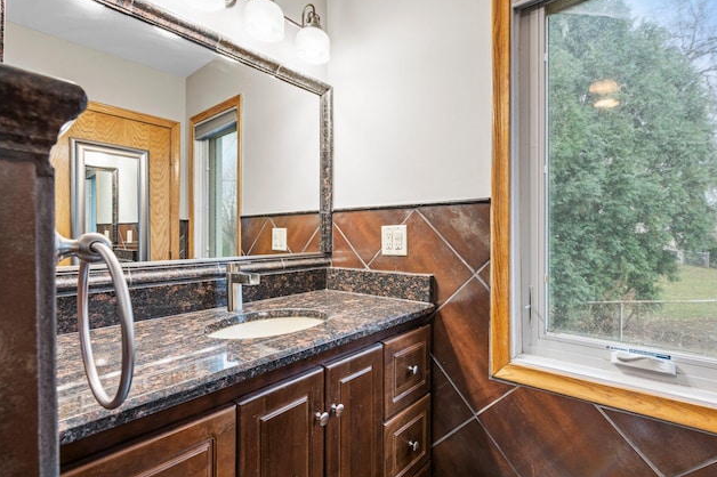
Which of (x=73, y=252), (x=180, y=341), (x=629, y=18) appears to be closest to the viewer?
(x=73, y=252)

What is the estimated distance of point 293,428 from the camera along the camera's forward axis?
853mm

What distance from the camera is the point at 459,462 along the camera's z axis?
1.32 m

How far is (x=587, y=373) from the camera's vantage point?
110 cm

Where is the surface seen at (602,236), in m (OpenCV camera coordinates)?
(0.78, -0.01, 1.13)

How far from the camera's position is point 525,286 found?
4.06ft

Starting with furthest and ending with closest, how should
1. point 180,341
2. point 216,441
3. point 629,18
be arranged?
point 629,18 > point 180,341 > point 216,441

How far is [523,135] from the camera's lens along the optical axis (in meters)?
1.24

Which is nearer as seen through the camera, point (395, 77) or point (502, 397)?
point (502, 397)

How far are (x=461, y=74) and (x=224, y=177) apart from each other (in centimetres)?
100

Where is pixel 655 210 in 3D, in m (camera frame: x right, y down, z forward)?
(0.88, -0.08, 1.04)

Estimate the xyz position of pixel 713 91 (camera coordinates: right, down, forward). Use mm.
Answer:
(967, -400, 952)

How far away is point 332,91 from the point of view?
170cm

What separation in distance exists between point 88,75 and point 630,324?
1.77m

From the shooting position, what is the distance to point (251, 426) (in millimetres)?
766

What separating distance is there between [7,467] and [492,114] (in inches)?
53.7

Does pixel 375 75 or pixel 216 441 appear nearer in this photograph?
pixel 216 441

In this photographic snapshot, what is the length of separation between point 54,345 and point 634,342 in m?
1.37

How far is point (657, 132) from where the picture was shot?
103cm

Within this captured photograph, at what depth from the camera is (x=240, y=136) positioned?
1.44 meters

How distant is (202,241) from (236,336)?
1.25 feet

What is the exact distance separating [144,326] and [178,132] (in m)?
0.65

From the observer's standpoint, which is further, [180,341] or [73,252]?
[180,341]
